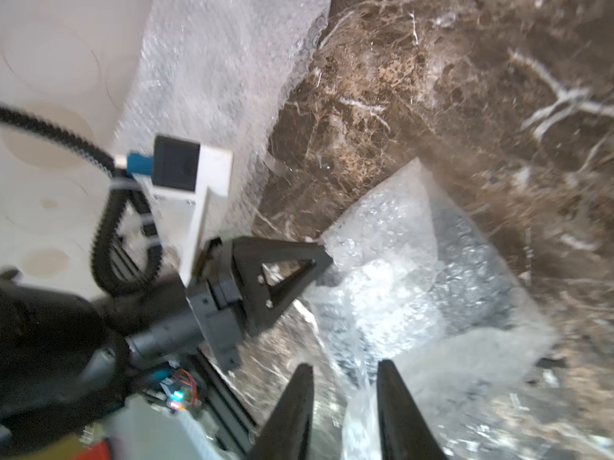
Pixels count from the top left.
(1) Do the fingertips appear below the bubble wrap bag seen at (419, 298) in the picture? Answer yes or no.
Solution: yes
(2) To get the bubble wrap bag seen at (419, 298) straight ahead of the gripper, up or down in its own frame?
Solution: down
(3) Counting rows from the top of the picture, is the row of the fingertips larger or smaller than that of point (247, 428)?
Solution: smaller
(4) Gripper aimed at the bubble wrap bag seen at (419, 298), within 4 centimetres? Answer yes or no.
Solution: no
